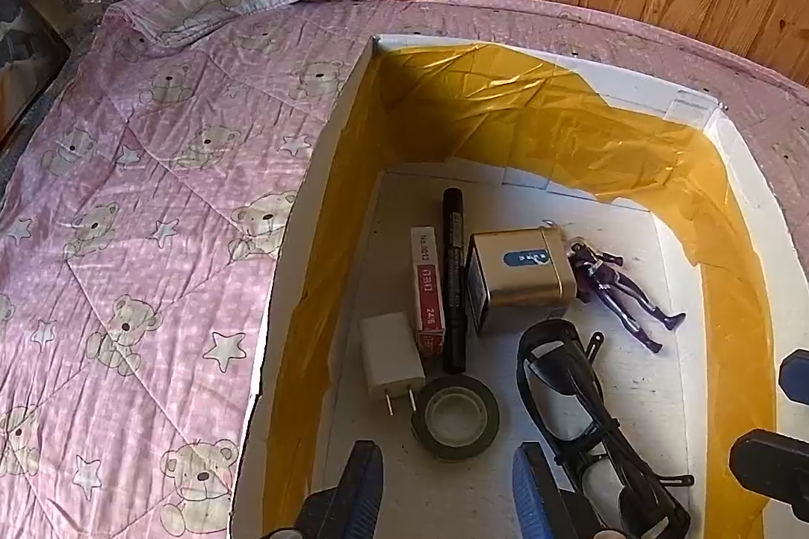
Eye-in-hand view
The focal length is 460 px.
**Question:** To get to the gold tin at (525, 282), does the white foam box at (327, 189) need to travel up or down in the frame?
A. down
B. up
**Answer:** A.

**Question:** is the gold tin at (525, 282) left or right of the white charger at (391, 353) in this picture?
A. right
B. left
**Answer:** A.

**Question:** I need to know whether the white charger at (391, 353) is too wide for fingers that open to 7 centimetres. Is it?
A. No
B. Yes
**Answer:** A.

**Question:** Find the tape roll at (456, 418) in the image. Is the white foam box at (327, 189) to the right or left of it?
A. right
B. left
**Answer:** B.

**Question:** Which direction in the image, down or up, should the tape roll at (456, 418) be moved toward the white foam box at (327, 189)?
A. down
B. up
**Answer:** B.

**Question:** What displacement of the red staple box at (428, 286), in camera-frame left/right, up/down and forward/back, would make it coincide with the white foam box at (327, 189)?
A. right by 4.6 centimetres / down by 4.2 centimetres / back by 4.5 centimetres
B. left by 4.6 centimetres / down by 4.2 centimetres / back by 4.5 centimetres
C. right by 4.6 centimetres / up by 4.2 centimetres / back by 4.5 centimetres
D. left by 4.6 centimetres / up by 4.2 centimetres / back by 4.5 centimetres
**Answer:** D.

